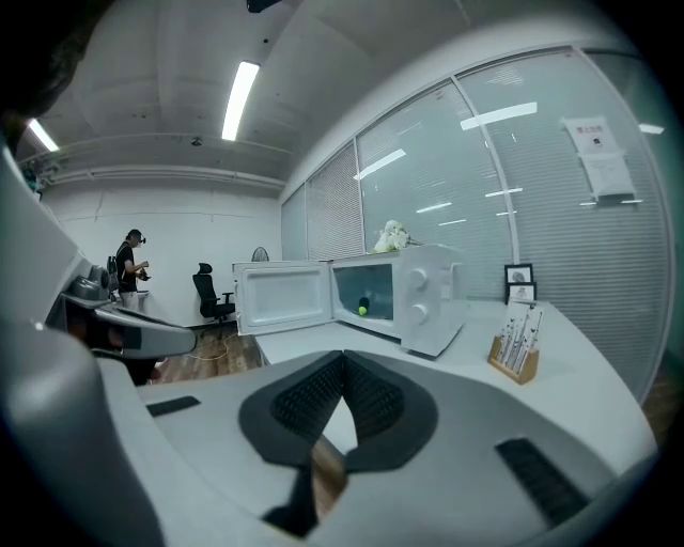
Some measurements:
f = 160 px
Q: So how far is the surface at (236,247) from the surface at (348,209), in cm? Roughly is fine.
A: 234 cm
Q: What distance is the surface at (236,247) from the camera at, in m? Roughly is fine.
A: 2.69 m
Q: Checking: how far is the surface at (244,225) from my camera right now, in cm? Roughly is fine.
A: 277 cm
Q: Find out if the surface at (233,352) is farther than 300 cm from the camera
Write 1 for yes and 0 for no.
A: 0
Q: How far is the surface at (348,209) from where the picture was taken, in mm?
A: 1559 mm
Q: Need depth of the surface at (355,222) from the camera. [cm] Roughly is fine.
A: 150 cm
